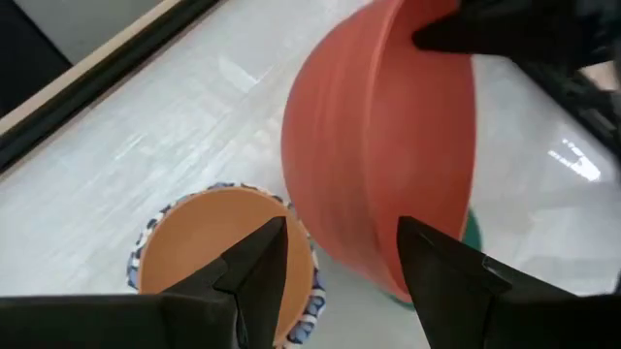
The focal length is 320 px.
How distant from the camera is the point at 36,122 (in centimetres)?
33.7

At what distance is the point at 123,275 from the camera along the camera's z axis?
0.33 meters

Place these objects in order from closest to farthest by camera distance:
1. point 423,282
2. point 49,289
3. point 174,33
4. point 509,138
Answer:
point 423,282
point 49,289
point 174,33
point 509,138

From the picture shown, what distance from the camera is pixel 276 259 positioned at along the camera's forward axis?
0.09m

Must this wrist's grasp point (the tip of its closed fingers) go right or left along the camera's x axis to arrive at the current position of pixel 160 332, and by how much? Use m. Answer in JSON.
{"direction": "left", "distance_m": 0.028}

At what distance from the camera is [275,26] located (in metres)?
0.45

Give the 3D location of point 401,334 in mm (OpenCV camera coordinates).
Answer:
(112, 200, 397)

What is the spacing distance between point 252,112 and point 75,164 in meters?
0.21

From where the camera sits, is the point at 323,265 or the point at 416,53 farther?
the point at 323,265

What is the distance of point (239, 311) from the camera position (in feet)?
0.20

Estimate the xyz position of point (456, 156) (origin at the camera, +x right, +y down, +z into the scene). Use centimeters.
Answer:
(9.7, -1.4, 21.1)

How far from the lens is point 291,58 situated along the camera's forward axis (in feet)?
1.47

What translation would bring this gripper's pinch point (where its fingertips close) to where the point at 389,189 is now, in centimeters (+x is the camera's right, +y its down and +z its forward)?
(4.0, -1.1, 9.6)

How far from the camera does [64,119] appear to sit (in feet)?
1.15

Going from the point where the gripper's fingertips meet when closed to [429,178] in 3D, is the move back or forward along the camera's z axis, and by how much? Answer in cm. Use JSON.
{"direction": "forward", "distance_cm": 10.4}

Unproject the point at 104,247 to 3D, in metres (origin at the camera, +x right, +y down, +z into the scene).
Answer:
(-0.223, 0.075, 0.333)

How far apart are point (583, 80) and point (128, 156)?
0.74 m

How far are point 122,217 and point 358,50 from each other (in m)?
0.33

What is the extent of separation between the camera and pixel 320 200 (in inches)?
5.39

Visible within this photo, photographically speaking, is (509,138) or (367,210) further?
(509,138)

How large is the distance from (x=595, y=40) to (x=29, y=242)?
1.530ft

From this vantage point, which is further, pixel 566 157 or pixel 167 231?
pixel 566 157

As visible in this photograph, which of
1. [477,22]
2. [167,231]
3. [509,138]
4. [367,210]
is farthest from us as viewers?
[509,138]

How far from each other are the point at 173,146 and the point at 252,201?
0.507 ft

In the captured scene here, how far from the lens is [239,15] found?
0.44 meters

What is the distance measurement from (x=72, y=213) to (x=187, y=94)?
0.19 metres

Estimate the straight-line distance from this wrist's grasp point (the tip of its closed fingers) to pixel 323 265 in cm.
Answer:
29.5
